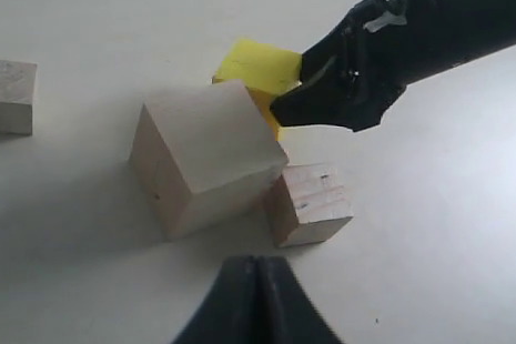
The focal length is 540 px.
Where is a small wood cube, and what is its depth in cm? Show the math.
Position in the image: (4, 93)
Endpoints: (2, 132), (7, 61)
Apparent size = sqrt((7 - 2)^2 + (132 - 61)^2) = 71 px
Actual size ≈ 5.3 cm
Depth = focal length * actual size / apparent size = 540 * 5.3 / 71 = 40.3 cm
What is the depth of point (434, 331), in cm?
44.5
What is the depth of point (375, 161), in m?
0.524
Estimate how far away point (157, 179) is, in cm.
39.7
